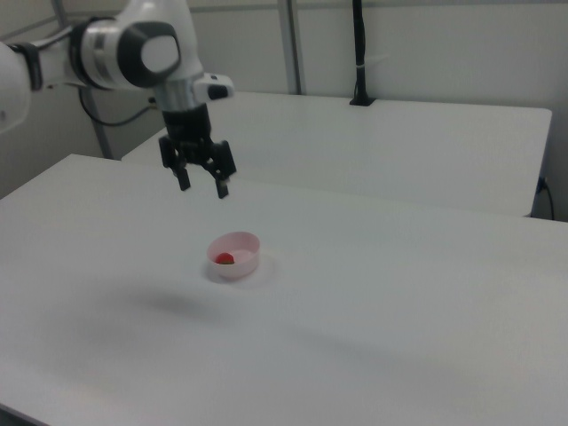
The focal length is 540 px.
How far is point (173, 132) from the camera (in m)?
0.893
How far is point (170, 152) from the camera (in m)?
0.977
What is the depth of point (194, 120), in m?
0.884
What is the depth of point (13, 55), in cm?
60.7
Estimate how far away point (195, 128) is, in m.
0.888
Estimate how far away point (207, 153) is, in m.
0.916
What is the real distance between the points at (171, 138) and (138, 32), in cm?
20.3
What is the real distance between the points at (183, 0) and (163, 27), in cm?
6.9
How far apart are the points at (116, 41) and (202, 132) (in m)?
0.212
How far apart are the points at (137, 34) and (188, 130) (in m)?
0.186
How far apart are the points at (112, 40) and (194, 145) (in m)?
0.231
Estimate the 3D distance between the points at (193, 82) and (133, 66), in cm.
12.4
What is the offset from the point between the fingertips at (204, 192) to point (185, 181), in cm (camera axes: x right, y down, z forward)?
-3.7, -2.0, 1.8
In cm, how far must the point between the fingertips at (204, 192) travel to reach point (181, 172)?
5.6
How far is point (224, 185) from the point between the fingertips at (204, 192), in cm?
6.2
